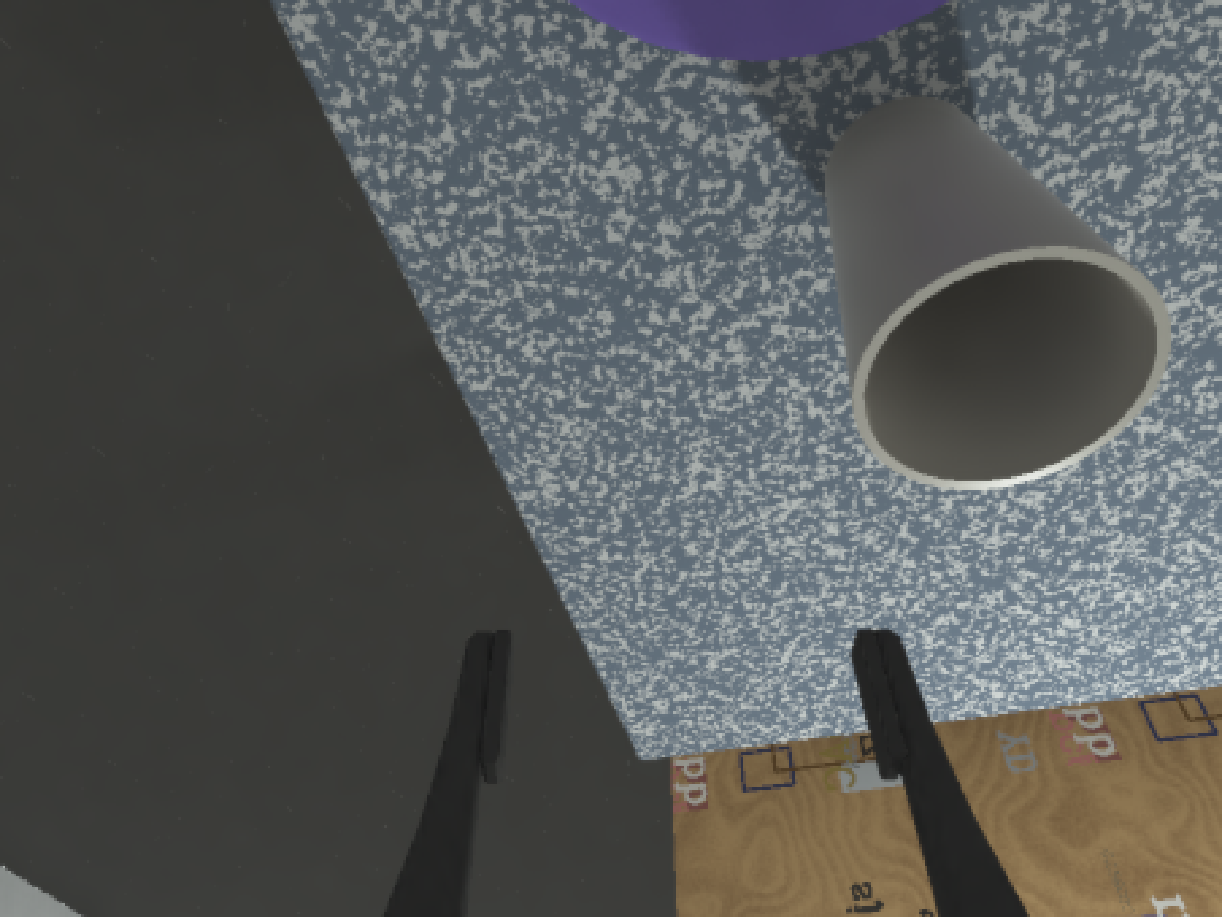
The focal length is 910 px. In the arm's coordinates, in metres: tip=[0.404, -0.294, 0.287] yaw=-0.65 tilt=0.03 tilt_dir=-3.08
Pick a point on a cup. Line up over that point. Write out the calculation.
Cup: at (990, 336)
Spot straight below the gripper: (653, 60)
Gap right in the picture: about 0.105 m
Gap up in the picture: about -0.060 m
Picture right, in the arm's axes = (cos(yaw), sin(yaw)) = (cos(-0.65), sin(-0.65)) = (0.796, -0.605)
Picture up, in the arm's axes = (-sin(yaw), cos(yaw)) = (0.605, 0.796)
Move = gap right * picture right + gap up * picture up = 0.105 * (0.796, -0.605) + (-0.060) * (0.605, 0.796) = (0.047, -0.111) m
Goal = tip + move = (0.404, -0.294) + (0.047, -0.111) = (0.451, -0.405) m
Length of the move = sqrt(0.047^2 + (-0.111)^2) = 0.121 m
Lined up to begin with (within 0.02 m)? 0.121 >= 0.02, so no
